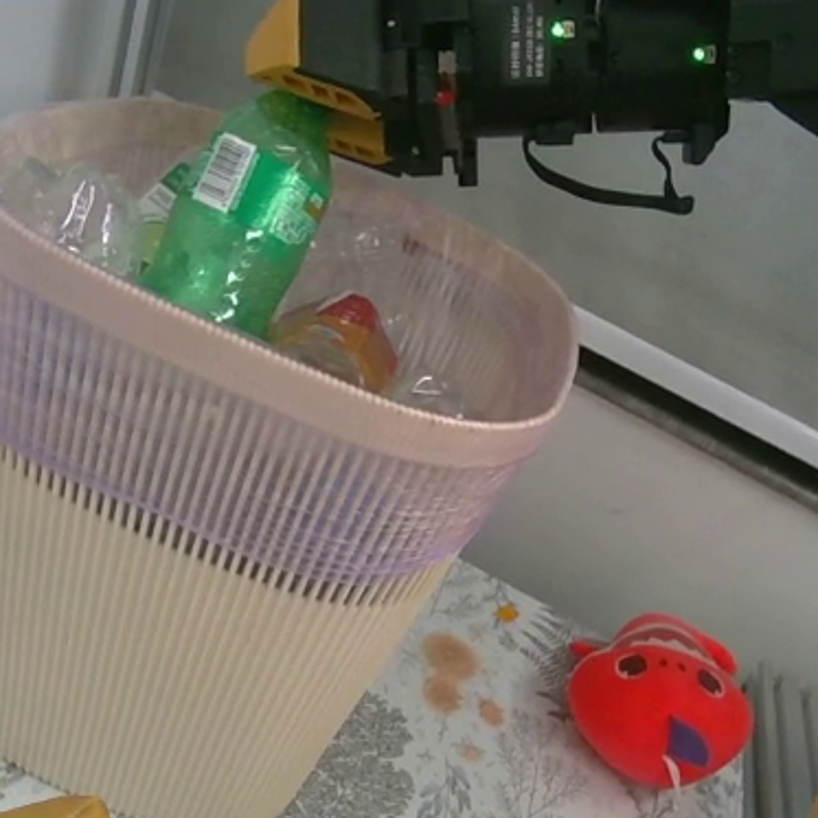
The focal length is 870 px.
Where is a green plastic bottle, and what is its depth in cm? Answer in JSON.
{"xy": [248, 207], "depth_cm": 36.2}
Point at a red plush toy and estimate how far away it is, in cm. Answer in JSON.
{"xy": [659, 705], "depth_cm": 58.0}
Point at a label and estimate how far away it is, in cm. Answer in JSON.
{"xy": [527, 25], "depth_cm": 34.8}
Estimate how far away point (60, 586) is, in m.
0.367
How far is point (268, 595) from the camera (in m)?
0.349
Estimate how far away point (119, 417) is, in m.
0.307
